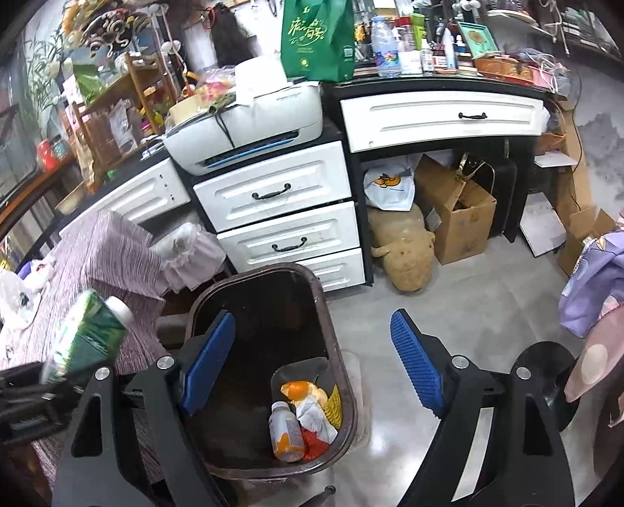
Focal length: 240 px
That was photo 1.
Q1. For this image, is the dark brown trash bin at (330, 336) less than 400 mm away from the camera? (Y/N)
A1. Y

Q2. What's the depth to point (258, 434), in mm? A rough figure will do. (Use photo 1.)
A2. That's 358 mm.

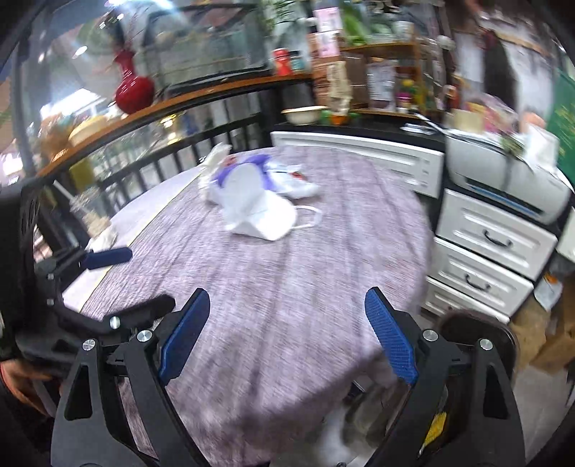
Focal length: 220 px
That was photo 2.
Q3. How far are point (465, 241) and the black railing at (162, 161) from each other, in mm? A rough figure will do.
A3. It's about 1642 mm.

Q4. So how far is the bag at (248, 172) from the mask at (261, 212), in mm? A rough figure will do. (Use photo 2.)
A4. approx 64 mm

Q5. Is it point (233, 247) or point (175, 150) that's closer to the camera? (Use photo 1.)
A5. Going with point (175, 150).

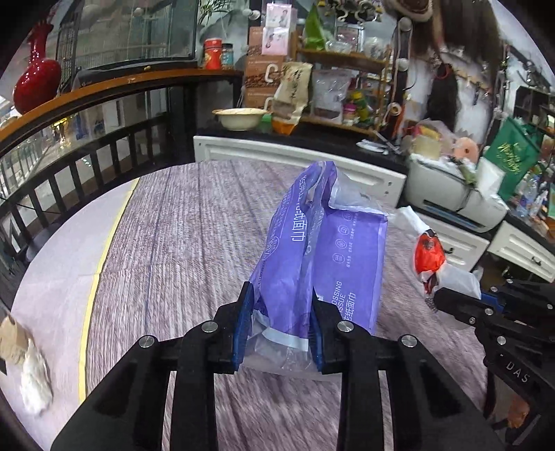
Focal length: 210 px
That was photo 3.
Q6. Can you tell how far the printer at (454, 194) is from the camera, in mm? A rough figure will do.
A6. Around 465 mm.

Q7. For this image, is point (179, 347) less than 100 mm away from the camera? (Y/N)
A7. Y

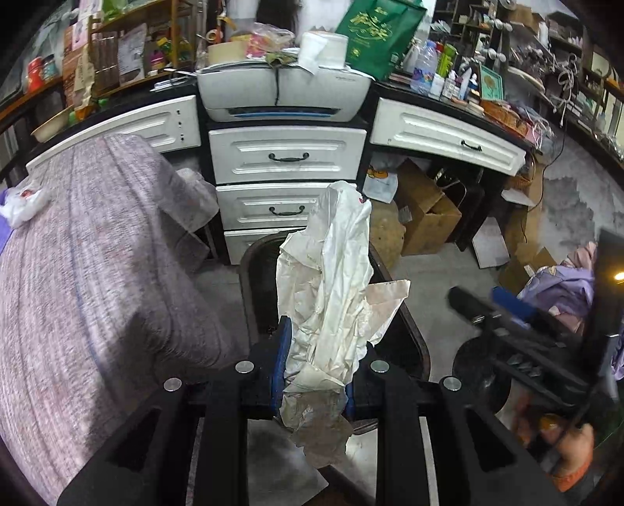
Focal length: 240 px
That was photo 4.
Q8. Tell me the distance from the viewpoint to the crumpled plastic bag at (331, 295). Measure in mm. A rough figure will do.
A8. About 101 mm.

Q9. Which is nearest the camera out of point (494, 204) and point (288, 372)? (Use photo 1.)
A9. Looks like point (288, 372).

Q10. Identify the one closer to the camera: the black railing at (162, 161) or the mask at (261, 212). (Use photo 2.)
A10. The mask, I think.

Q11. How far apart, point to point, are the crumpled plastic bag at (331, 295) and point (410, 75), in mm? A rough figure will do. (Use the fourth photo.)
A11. Somewhere around 906 mm.

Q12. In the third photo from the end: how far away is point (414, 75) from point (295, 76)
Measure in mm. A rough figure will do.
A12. About 615 mm apart.

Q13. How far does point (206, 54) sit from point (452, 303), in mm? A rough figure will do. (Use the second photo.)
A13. About 1786 mm.

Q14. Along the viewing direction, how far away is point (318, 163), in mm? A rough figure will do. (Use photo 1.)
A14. About 608 mm from the camera.

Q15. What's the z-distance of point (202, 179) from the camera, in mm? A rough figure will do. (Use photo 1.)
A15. About 612 mm.

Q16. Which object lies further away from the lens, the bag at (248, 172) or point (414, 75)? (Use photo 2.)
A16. That's point (414, 75).

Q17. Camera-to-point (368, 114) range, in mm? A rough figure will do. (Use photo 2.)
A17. Somewhere near 799 mm.

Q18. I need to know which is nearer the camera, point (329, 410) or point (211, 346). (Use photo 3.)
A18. Point (211, 346), I think.

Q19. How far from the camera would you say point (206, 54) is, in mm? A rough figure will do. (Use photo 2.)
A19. Depth: 952 mm.

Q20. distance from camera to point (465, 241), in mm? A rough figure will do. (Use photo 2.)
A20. Close to 539 mm.

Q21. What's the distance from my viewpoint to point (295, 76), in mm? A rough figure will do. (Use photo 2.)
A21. 965 mm from the camera.

